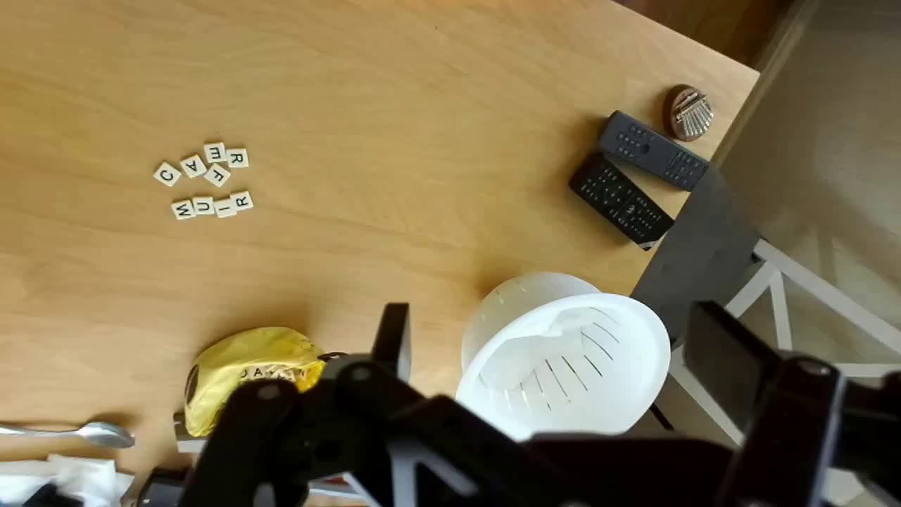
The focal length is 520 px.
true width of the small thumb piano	6 cm.
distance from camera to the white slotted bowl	67 cm.
